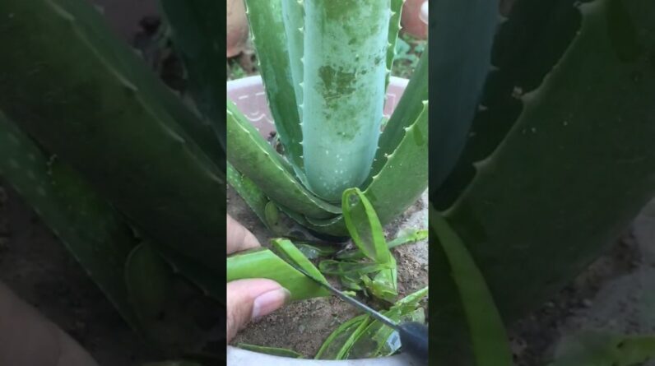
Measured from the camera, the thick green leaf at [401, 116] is 68.5 centimeters away.
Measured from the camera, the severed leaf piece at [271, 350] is 66.0 centimeters away.
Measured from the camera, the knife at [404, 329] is 60.7 centimeters away.
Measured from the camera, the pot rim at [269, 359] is 63.2 centimeters away.
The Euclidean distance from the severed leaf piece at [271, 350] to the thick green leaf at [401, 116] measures 21.2 centimeters.
